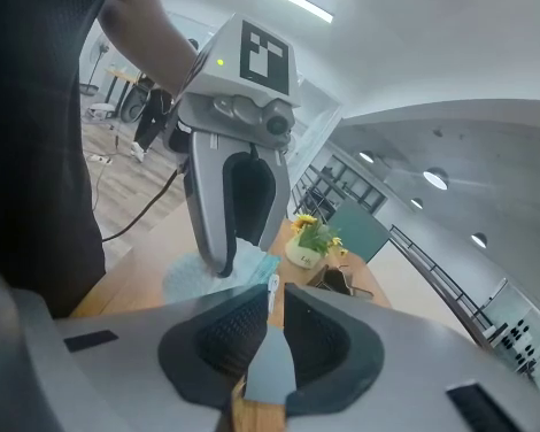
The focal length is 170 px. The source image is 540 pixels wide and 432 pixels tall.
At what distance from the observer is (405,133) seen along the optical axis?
2767mm

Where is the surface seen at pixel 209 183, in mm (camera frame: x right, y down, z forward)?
(-40, -21, 111)

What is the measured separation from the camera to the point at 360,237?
117.6 cm

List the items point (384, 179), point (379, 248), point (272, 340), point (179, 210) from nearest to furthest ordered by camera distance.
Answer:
1. point (272, 340)
2. point (179, 210)
3. point (379, 248)
4. point (384, 179)

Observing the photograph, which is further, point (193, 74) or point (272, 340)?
point (272, 340)

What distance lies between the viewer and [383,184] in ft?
15.373

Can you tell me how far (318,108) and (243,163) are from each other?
397.1 cm

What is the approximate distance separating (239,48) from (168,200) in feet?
6.036

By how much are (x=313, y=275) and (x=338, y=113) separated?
322.8 cm

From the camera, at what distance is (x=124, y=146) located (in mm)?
1809

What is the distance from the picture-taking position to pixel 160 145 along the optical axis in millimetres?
2349

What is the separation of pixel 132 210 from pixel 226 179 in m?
1.612

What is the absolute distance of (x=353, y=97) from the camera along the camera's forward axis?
253.2cm

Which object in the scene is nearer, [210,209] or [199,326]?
[199,326]

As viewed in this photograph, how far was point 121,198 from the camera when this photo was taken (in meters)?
1.278

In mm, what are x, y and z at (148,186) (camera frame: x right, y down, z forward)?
(-1252, -278, 1578)

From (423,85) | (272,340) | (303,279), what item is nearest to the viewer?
(272,340)

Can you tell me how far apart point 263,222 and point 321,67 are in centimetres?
357.3

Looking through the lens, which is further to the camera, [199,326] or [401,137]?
[401,137]

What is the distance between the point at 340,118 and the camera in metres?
2.847

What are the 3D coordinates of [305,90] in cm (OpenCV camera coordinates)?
(69.4, -252.4, 292.3)

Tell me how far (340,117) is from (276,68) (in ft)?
11.379

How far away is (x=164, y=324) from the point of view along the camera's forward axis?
61 millimetres
